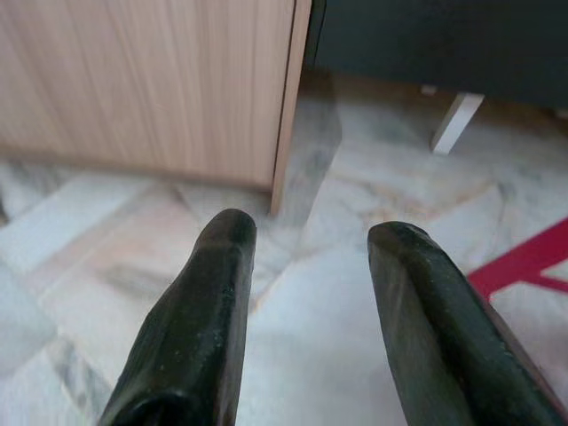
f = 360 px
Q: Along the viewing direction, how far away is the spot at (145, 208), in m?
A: The camera is 0.668m from the spot at (145, 208).
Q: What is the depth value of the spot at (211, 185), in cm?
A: 71.3cm or so.
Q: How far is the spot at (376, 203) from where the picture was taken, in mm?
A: Around 747mm.
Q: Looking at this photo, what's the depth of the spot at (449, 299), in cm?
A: About 6.3cm.
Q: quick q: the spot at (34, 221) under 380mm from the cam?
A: No
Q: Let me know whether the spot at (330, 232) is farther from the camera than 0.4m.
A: Yes
